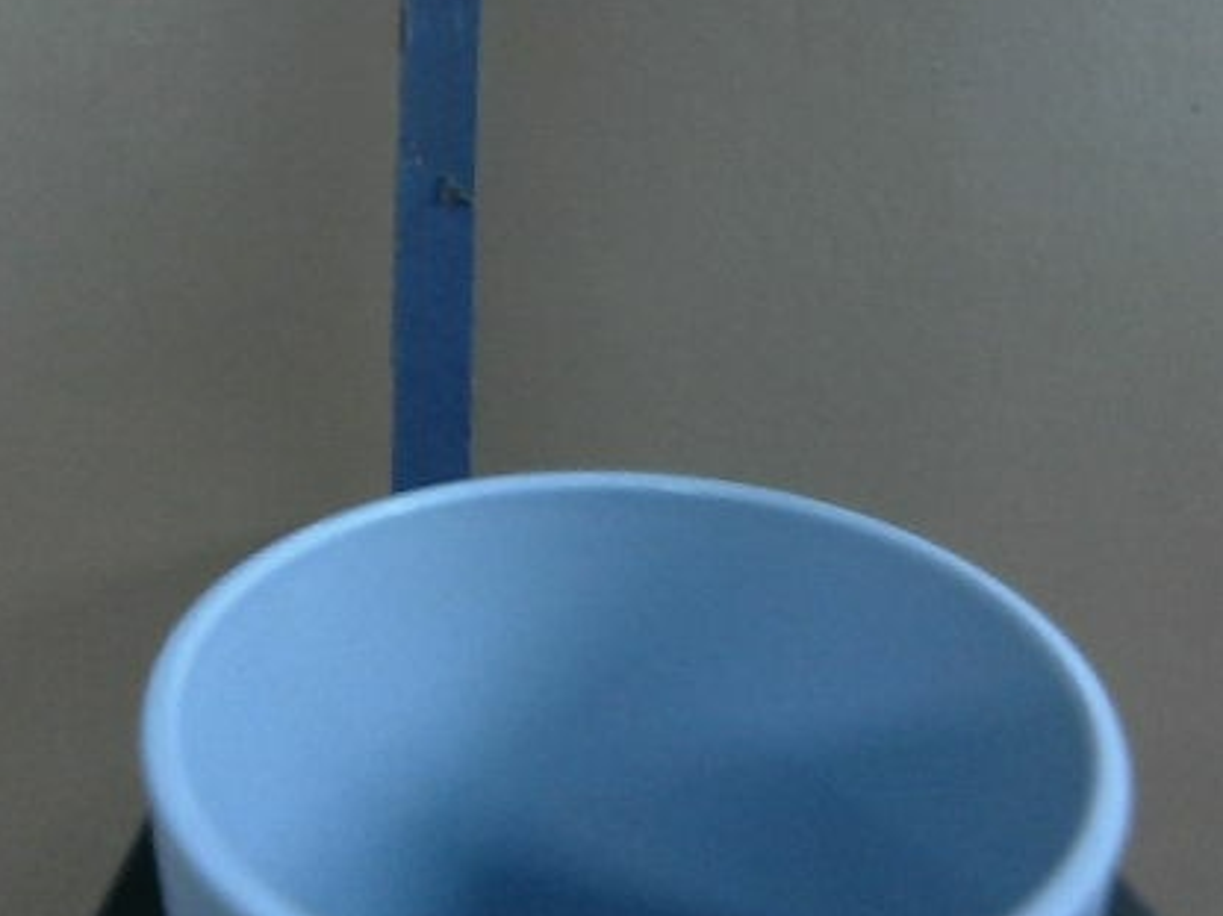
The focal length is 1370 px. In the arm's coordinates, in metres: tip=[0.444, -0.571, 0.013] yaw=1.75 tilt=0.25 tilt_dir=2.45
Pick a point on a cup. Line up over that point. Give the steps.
Cup: at (552, 755)
Going straight down, the gripper lands at: (590, 827)
Gap right in the image ~ -0.007 m
Gap up in the image ~ 0.011 m
Image right, in the arm's axes = (cos(yaw), sin(yaw)) = (cos(1.75), sin(1.75)) = (-0.178, 0.984)
Image up, in the arm's axes = (-sin(yaw), cos(yaw)) = (-0.984, -0.178)
Move = gap right * image right + gap up * image up = -0.007 * (-0.178, 0.984) + 0.011 * (-0.984, -0.178) = (-0.010, -0.009) m
New position = tip + move = (0.444, -0.571) + (-0.010, -0.009) = (0.434, -0.580) m
Length of the move = sqrt((-0.010)**2 + (-0.009)**2) = 0.013 m
Already lined up (within 0.02 m)? 0.013 < 0.02, so yes
